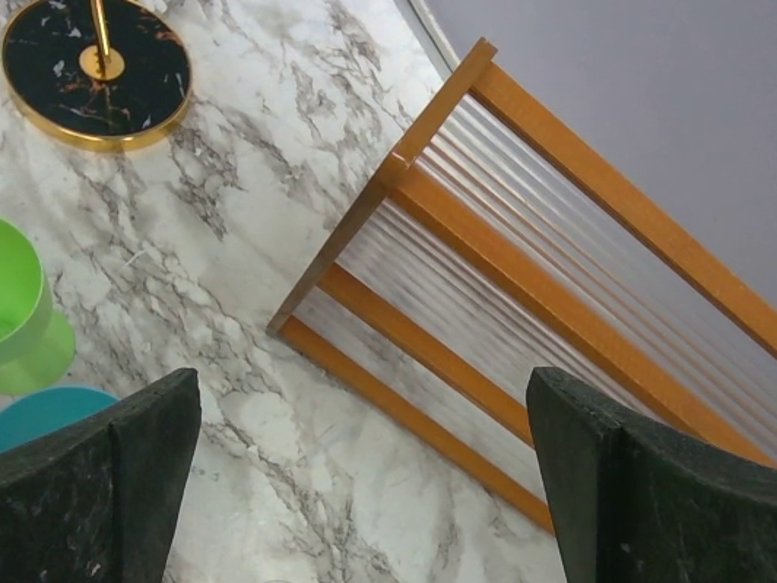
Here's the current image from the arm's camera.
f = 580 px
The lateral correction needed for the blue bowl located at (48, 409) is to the left.
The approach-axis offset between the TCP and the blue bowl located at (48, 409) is 7 centimetres.
